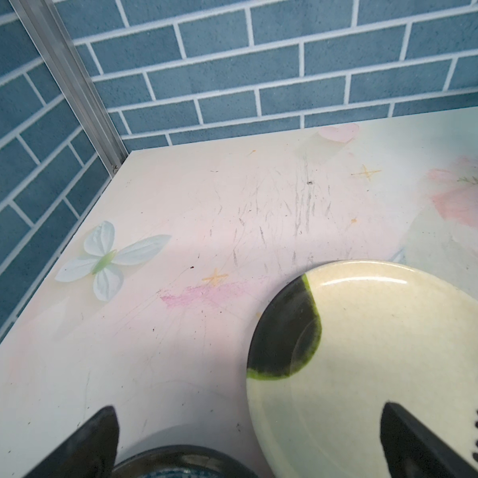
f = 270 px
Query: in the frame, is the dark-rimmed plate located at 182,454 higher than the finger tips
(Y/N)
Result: N.
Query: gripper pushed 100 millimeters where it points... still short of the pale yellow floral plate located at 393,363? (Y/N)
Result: N.
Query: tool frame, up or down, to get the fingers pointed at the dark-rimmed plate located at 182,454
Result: down
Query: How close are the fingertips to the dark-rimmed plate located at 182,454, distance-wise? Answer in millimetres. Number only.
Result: 78
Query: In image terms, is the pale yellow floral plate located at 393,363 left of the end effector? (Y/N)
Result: N.
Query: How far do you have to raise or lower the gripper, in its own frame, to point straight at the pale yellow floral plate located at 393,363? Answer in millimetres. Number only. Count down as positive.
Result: 43
